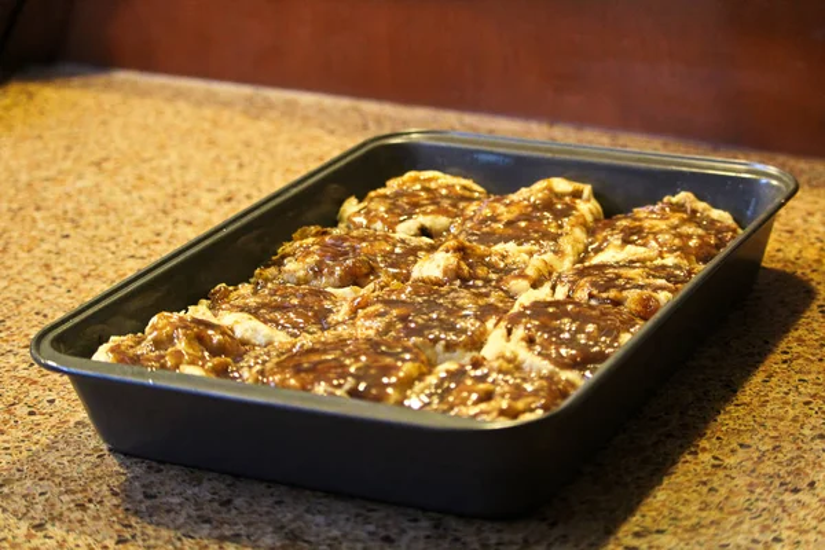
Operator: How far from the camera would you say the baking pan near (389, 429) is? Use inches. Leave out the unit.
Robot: 33.4
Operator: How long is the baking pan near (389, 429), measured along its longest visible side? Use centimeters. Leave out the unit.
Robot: 34.0
